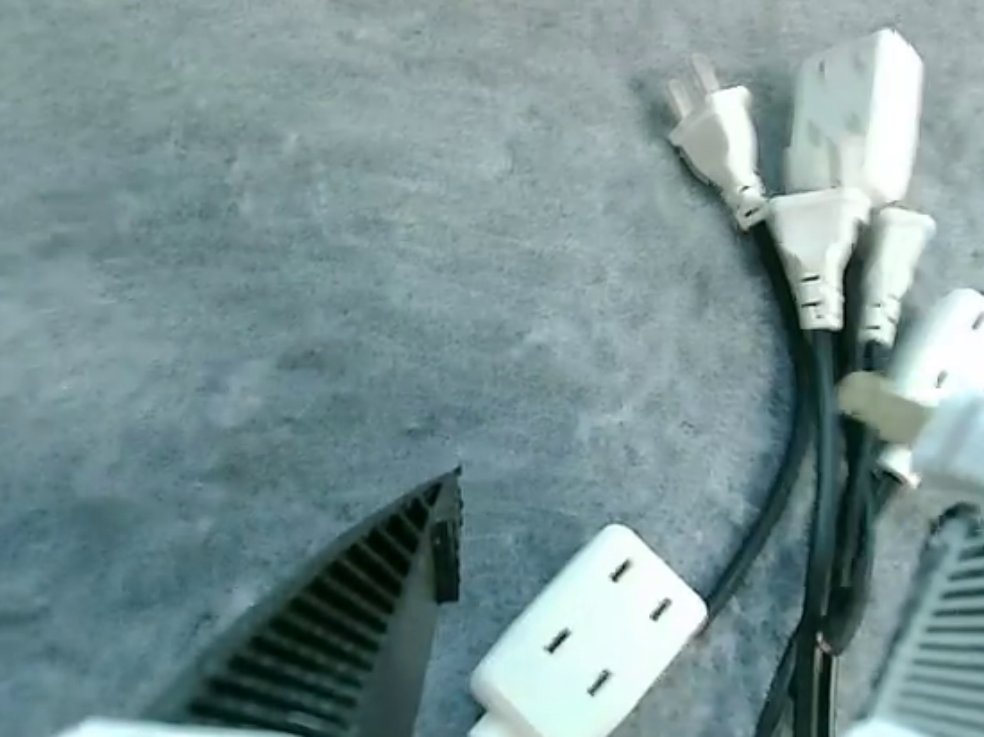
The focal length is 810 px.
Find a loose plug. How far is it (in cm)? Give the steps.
Position in the image: (718, 127)
Edges: (678, 149), (756, 137)
Apparent size = sqrt((756 - 678)**2 + (149 - 137)**2) = 79 px
Physical size ~ 2.2 cm
Depth = focal length * physical size / apparent size = 810 * 2.2 / 79 = 22.6 cm
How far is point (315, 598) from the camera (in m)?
0.10
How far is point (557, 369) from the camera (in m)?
0.21
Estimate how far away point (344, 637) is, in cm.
9.7
